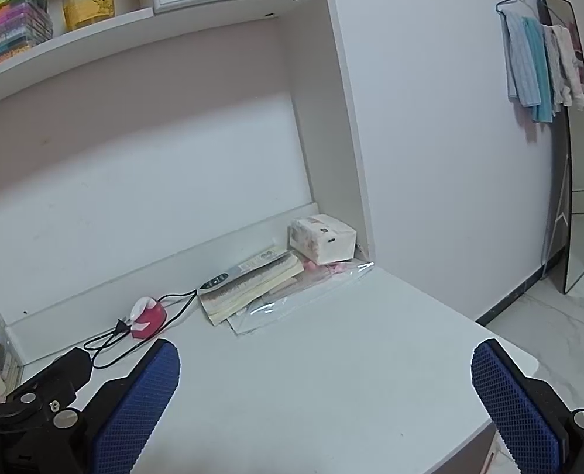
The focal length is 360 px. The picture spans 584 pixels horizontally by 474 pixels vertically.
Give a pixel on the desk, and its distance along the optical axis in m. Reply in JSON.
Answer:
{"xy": [311, 419], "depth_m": 0.416}

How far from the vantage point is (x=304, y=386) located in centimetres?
47.0

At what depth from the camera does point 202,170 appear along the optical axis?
71.3cm

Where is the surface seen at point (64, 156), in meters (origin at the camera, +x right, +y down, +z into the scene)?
(-0.438, -0.152, 0.578)

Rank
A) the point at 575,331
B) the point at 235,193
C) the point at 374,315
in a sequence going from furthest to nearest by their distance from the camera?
1. the point at 575,331
2. the point at 235,193
3. the point at 374,315

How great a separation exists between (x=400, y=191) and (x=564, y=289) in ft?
3.899

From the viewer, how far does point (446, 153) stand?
3.300ft

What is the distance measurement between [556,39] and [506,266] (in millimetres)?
1007

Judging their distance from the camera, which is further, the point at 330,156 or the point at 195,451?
the point at 330,156

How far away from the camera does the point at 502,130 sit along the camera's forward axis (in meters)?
1.107

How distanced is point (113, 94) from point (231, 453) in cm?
62.9

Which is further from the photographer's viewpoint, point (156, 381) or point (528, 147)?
point (528, 147)

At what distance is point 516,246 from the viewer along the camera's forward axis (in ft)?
4.454

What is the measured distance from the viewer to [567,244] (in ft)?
4.347

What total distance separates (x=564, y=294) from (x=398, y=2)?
155.3cm

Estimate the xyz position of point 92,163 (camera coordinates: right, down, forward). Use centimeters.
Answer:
(-38.6, -14.1, 60.9)

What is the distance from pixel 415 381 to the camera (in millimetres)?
430

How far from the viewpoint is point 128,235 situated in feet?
2.234
